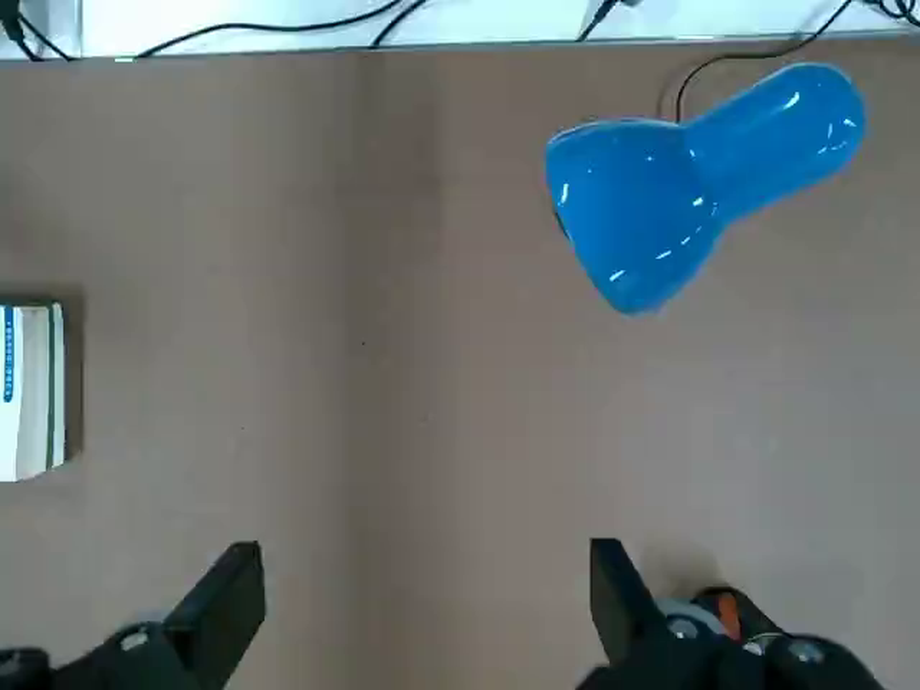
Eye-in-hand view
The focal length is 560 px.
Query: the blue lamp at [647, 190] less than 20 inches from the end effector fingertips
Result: Yes
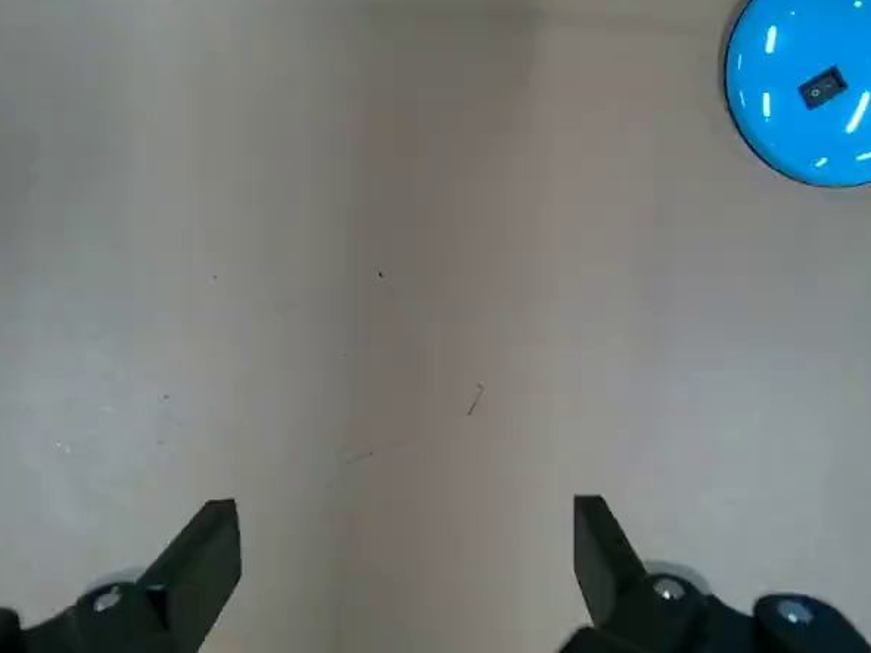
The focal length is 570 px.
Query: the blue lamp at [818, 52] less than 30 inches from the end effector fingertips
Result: Yes
